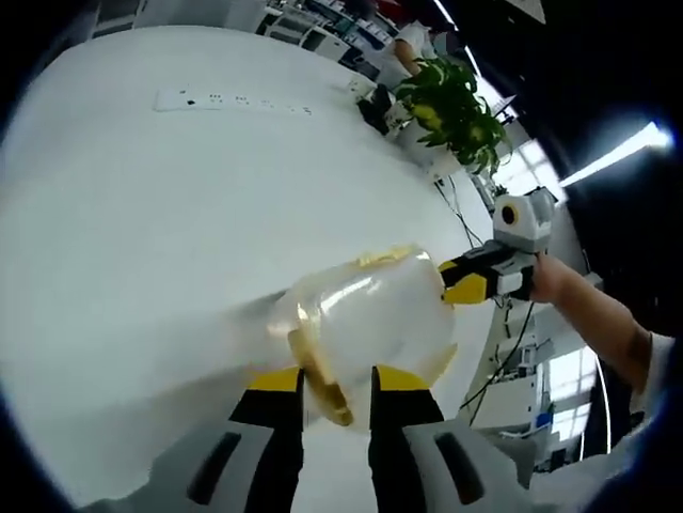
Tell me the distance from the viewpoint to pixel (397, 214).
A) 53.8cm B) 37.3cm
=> B
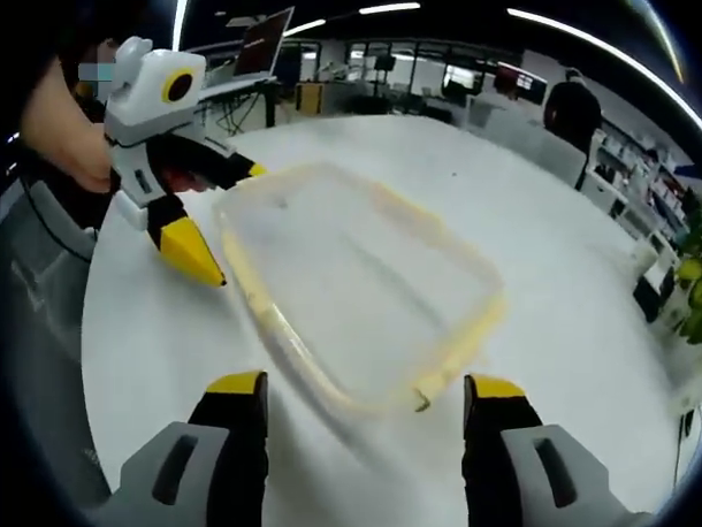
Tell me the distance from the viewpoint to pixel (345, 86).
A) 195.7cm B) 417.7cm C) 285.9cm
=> B
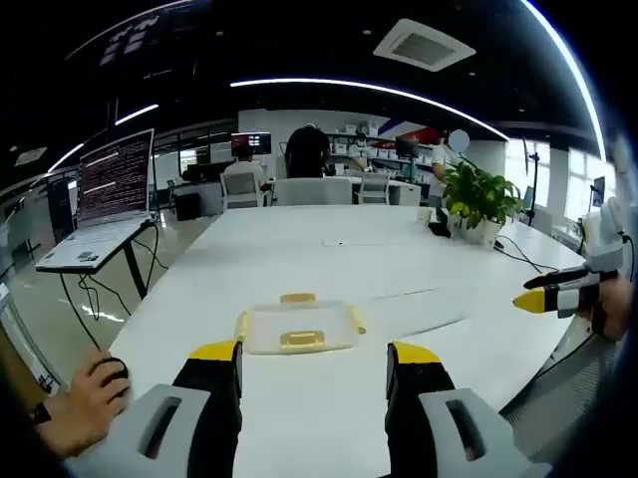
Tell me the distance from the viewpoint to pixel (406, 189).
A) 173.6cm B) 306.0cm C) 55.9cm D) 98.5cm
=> B
